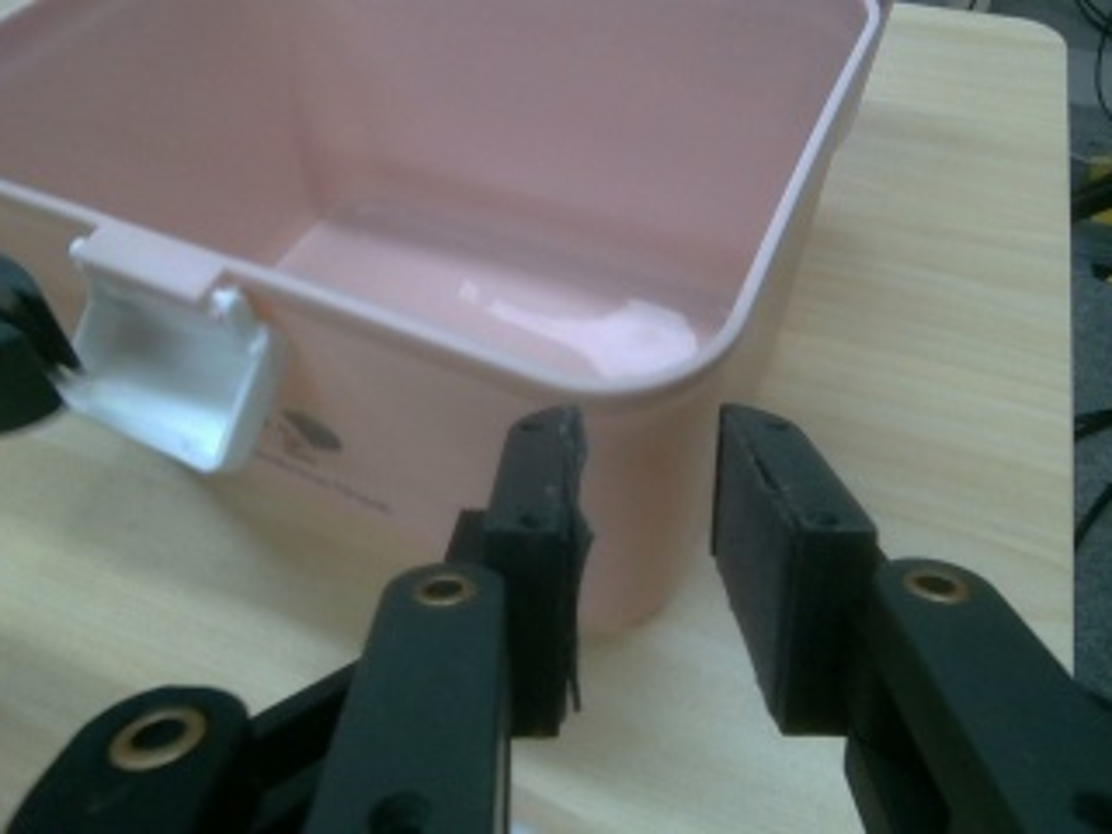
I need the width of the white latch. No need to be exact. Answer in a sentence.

The physical width of the white latch comes out to 5 cm.

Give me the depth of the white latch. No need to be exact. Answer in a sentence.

In this image, the depth of the white latch is roughly 16 cm.

